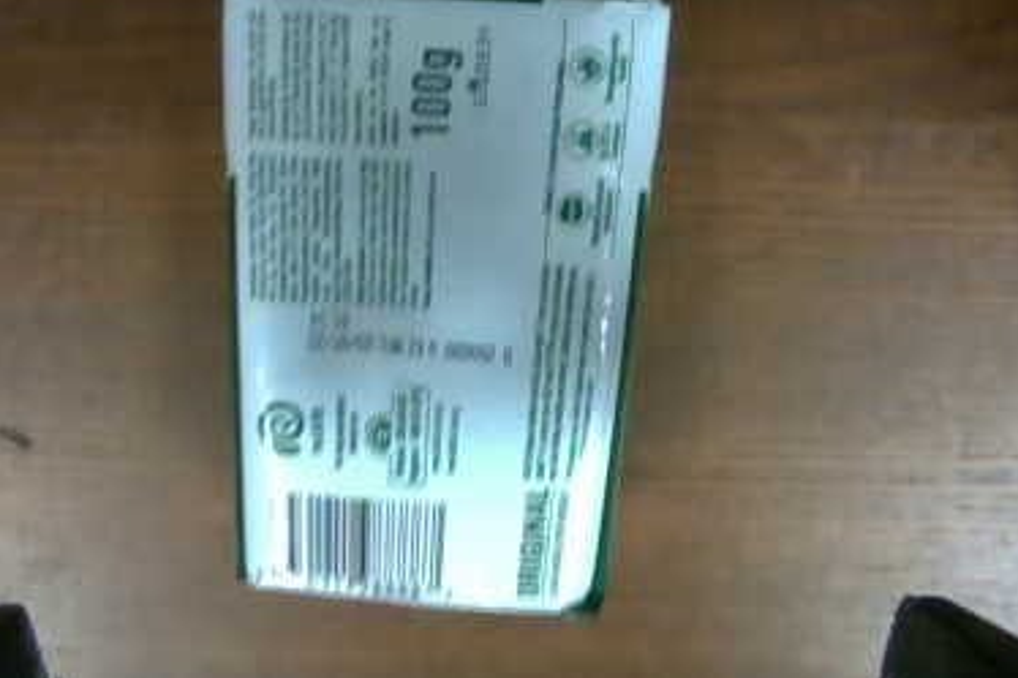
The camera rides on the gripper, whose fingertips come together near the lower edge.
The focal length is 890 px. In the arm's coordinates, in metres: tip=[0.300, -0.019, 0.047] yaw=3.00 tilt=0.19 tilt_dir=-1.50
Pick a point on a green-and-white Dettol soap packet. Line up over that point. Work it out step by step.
Green-and-white Dettol soap packet: pixel (447, 113)
Going straight down, the gripper lands at: (482, 509)
Offset right in the picture: about -0.005 m
Offset up in the picture: about 0.055 m
Picture right, in the arm's axes = (cos(yaw), sin(yaw)) = (cos(3.00), sin(3.00)) = (-0.990, 0.141)
Picture up, in the arm's axes = (-sin(yaw), cos(yaw)) = (-0.141, -0.990)
Move = offset right * picture right + offset up * picture up = -0.005 * (-0.990, 0.141) + 0.055 * (-0.141, -0.990) = (-0.003, -0.055) m
Goal = tip + move = (0.300, -0.019) + (-0.003, -0.055) = (0.297, -0.074) m
Distance to move = sqrt((-0.003)^2 + (-0.055)^2) = 0.055 m
Lined up already (within 0.02 m)? 0.055 >= 0.02, so no
